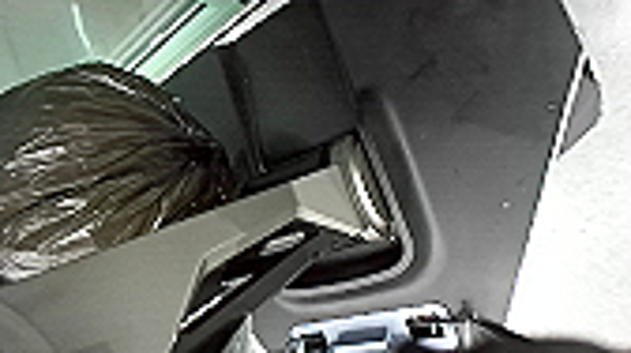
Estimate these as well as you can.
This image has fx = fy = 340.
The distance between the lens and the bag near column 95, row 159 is 10.0 inches.
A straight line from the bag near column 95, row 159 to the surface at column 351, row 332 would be 14.3 inches long.
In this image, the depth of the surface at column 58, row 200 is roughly 9.2 inches.
